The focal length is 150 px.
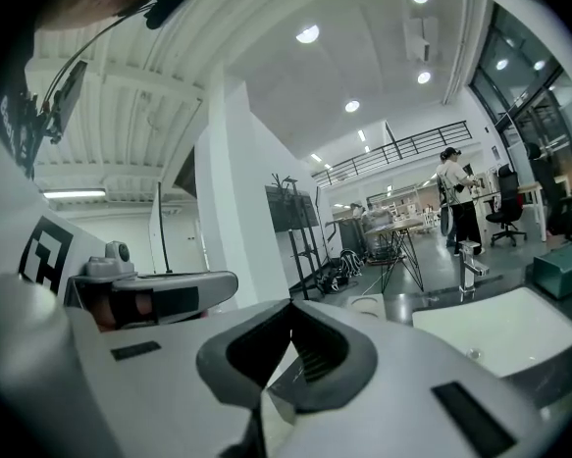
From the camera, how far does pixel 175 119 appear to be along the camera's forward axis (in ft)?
4.234

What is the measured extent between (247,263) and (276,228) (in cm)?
118.1

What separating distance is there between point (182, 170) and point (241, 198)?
2220 millimetres

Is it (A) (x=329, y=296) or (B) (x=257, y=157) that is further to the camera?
(A) (x=329, y=296)

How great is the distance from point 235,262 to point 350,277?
2080mm

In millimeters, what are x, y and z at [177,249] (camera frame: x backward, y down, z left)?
(-3195, 506, 2671)

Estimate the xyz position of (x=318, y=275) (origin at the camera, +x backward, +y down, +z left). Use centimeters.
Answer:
(-238.3, 77.3, -53.6)

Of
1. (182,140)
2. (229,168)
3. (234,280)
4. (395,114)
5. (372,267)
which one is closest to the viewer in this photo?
(234,280)

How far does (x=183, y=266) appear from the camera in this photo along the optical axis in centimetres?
324.5

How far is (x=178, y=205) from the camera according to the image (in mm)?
3036

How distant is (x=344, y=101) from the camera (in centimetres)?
400.1

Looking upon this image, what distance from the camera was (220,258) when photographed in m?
1.340

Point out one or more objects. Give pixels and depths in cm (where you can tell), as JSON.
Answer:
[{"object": "basin", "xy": [498, 331]}, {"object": "box", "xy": [365, 304], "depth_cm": 38.5}]

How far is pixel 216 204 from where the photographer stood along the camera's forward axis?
0.817m

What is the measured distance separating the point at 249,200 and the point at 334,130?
6422mm

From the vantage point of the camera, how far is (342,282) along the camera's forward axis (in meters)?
2.030

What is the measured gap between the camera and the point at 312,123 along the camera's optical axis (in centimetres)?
496.1

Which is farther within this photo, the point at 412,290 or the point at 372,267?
the point at 372,267
